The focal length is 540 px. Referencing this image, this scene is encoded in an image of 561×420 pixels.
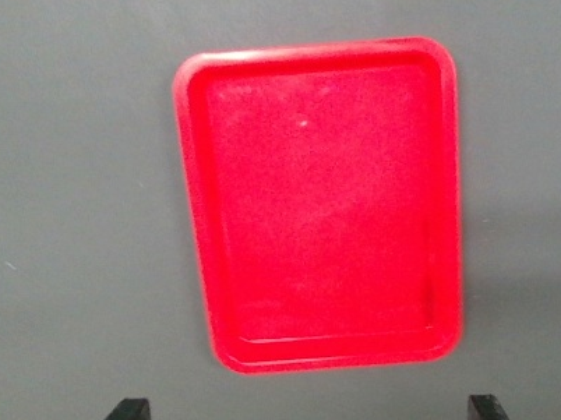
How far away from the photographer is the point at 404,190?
552 mm

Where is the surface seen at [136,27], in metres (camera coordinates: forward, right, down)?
(0.541, -0.136, -0.174)

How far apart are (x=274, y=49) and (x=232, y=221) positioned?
0.588 ft

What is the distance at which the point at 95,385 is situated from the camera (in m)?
0.641

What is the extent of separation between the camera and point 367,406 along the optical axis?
0.616 metres

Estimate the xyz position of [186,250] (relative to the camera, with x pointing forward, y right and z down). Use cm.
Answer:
(59.1, -9.8, 4.4)

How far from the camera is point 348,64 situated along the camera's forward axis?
1.720ft

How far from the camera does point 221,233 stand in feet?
1.906

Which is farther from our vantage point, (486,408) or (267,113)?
(267,113)

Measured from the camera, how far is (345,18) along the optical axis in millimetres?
518

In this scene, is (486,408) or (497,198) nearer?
(486,408)

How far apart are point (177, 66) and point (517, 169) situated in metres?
0.356

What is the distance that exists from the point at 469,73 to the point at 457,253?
0.181 metres

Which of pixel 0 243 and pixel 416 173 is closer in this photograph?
pixel 416 173

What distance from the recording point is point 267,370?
0.588 metres

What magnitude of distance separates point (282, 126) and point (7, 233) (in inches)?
12.33

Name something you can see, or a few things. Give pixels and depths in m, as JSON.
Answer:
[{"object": "red tray", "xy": [313, 207], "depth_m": 0.567}]

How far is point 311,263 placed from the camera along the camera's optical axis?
0.582m
